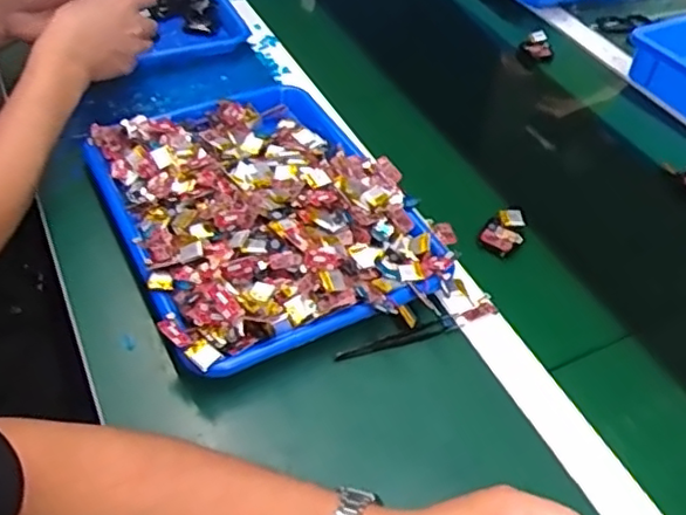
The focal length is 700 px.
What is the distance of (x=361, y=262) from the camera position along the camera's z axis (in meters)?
0.586

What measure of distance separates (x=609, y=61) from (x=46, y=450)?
0.829m

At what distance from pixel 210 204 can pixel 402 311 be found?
7.47 inches

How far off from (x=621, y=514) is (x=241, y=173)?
1.353 feet

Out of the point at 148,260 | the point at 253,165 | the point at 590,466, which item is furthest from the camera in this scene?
the point at 253,165

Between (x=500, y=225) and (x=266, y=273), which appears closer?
(x=266, y=273)

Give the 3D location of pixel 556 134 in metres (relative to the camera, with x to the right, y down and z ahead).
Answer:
(0.408, -0.236, 1.333)

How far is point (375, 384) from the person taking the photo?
574mm

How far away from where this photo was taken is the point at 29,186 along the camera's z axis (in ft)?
2.003

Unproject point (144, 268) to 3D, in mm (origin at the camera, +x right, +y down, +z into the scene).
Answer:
(-163, 9, 573)

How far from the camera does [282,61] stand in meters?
0.881

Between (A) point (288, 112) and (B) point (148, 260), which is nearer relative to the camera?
(B) point (148, 260)

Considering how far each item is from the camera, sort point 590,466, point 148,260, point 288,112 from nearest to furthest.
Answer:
1. point 590,466
2. point 148,260
3. point 288,112

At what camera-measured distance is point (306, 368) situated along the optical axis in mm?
565

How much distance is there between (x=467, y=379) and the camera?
0.579 metres

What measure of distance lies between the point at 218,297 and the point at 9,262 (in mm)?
364

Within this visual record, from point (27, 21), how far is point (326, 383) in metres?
0.510

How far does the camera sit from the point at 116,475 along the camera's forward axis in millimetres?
423

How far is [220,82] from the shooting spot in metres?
0.848

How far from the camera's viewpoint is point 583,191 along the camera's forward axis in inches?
51.05

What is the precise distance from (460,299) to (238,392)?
0.209 meters

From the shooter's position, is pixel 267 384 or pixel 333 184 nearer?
pixel 267 384

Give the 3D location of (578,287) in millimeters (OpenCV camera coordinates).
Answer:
(212, 27, 629)
